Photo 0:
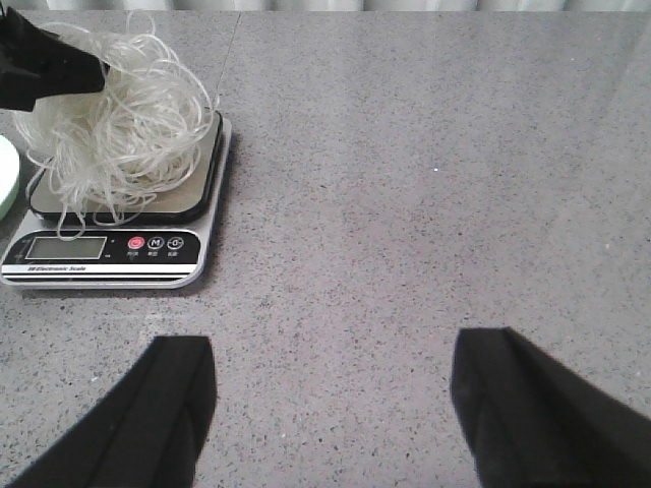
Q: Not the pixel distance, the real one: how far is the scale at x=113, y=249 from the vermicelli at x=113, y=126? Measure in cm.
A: 9.1 centimetres.
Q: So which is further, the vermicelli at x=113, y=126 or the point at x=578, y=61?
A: The point at x=578, y=61.
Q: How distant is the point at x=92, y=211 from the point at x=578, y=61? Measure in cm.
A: 55.9 centimetres.
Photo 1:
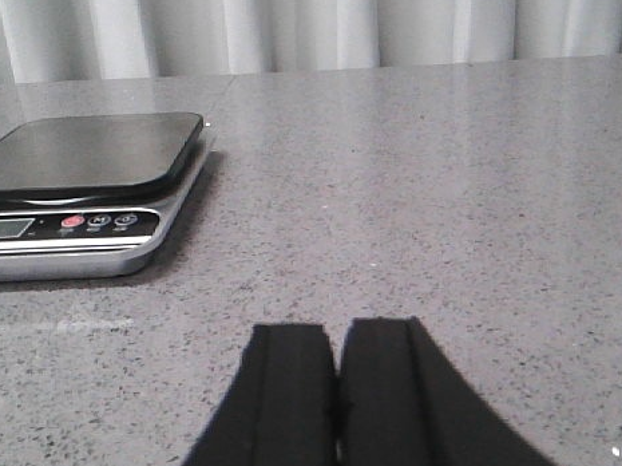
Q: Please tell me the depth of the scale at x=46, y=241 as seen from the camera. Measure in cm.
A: 34.6 centimetres.
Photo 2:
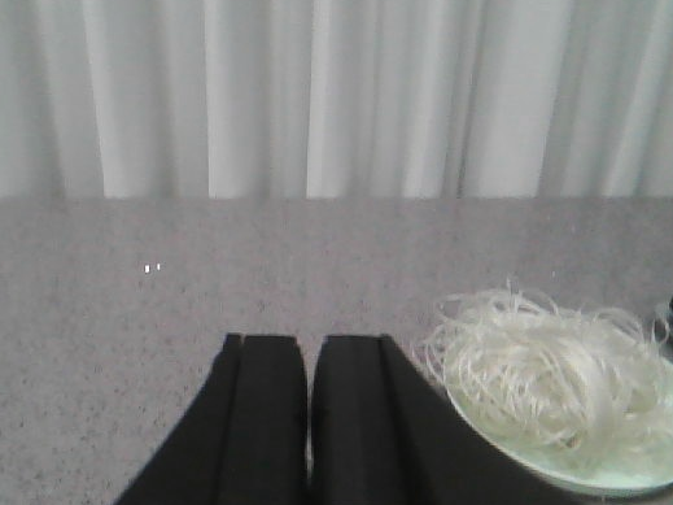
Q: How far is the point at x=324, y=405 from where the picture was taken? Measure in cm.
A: 9.7 centimetres.
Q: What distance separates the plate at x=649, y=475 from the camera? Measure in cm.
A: 42.1 centimetres.
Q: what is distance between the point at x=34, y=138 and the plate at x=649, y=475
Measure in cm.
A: 73.2 centimetres.
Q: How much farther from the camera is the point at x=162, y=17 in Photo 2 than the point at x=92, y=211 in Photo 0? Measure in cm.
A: 33.8 centimetres.
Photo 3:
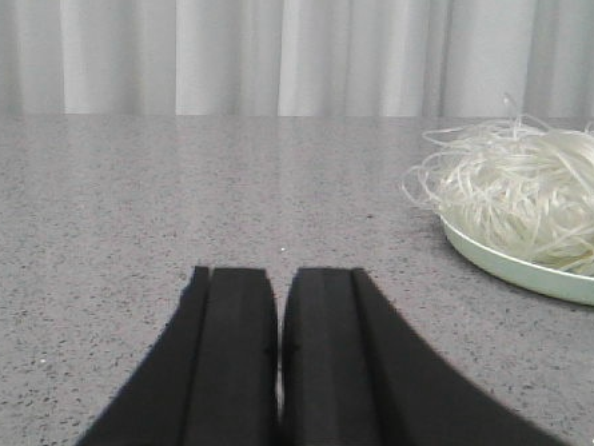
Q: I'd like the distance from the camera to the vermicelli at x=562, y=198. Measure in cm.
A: 36.4 centimetres.
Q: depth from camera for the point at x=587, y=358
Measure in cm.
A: 32.0 centimetres.
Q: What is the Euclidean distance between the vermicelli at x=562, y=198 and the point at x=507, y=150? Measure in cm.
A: 5.1 centimetres.
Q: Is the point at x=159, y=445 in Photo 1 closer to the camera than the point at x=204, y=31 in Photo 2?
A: Yep.
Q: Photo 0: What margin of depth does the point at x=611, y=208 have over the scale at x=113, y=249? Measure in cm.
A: 5.9 centimetres.
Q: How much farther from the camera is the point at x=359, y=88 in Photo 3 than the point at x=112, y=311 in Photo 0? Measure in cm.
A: 44.8 centimetres.
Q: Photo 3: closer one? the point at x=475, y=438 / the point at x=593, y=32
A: The point at x=475, y=438.
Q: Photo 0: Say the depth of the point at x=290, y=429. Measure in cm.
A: 30.5 centimetres.
